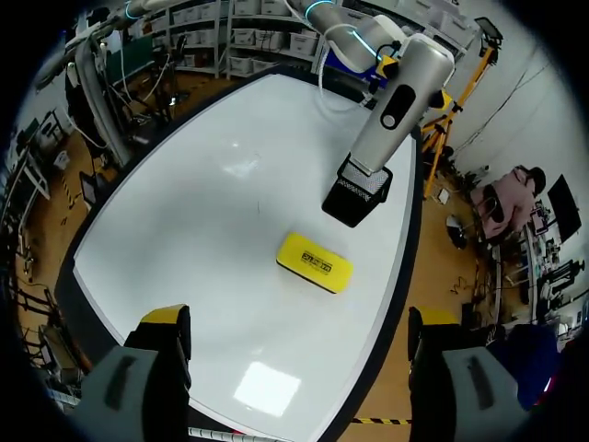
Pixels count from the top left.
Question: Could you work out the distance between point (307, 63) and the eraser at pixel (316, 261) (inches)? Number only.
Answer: 83.4

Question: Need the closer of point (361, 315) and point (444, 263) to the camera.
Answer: point (361, 315)

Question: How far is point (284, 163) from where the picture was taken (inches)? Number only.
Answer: 14.8

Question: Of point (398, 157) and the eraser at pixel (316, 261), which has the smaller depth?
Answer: eraser at pixel (316, 261)

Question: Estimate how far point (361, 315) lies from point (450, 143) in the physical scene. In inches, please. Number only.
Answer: 103.3

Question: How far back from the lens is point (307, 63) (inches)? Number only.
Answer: 59.0

